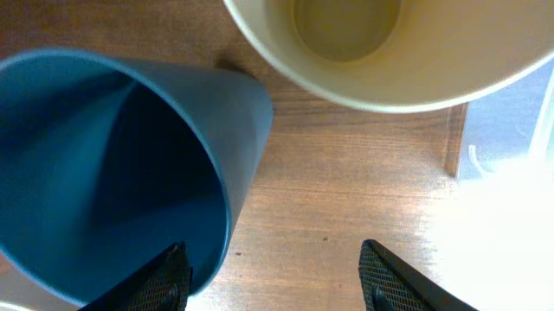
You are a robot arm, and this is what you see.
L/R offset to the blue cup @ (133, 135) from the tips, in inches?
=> In the left-right direction, the blue cup @ (133, 135) is displaced from the claw by 3.3 inches to the left.
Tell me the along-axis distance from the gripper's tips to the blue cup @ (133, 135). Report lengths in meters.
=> The along-axis distance from the fingertips to the blue cup @ (133, 135) works out to 0.080 meters.
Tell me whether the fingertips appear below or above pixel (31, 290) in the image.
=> In the image, the fingertips are above pixel (31, 290).
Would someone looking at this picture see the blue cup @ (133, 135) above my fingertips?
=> Yes.
